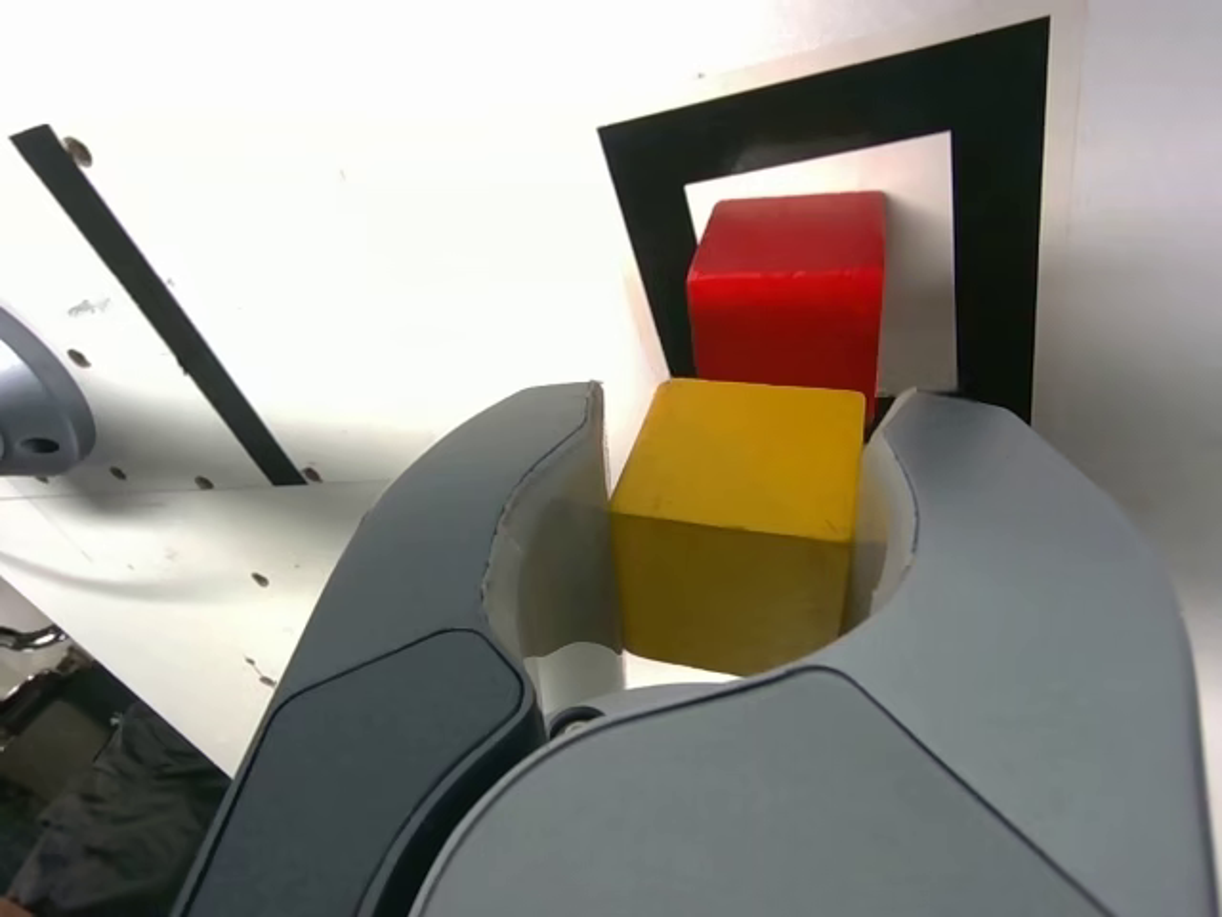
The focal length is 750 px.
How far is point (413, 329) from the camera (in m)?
0.242
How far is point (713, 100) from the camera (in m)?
0.172
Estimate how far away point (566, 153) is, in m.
0.190
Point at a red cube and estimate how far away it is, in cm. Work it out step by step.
Location: (787, 268)
Edge pixels: (687, 298), (880, 303)
Span in pixels = sqrt((880 - 687)**2 + (303 - 298)**2) = 193 px
True span ~ 4.0 cm
Distance = focal length * true span / span in pixels = 750 * 4.0 / 193 = 15.5 cm
